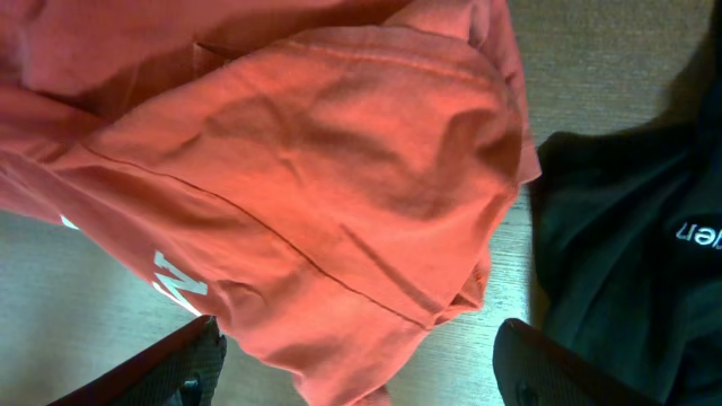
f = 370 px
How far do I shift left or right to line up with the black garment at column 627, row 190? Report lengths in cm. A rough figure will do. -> 13 to the right
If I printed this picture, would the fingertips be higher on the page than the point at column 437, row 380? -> yes
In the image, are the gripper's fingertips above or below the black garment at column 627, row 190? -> below
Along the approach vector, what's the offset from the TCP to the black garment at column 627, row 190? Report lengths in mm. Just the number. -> 96
